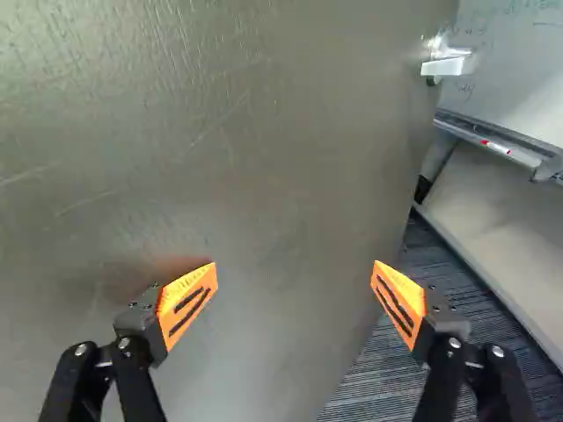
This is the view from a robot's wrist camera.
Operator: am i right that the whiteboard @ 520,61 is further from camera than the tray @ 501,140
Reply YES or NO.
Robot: NO
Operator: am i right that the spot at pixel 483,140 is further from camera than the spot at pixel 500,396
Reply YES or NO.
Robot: YES
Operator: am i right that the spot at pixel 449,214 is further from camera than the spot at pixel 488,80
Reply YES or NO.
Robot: YES
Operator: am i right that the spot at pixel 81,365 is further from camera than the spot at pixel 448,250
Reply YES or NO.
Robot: NO
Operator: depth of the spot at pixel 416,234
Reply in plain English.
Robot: Relative to the camera, the spot at pixel 416,234 sits at a depth of 1.352 m.
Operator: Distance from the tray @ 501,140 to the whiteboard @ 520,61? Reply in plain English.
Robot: The distance of the whiteboard @ 520,61 from the tray @ 501,140 is about 0.258 m.
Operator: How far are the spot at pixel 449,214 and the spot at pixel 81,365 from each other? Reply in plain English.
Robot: Measured point to point, the spot at pixel 449,214 and the spot at pixel 81,365 are 1.554 m apart.
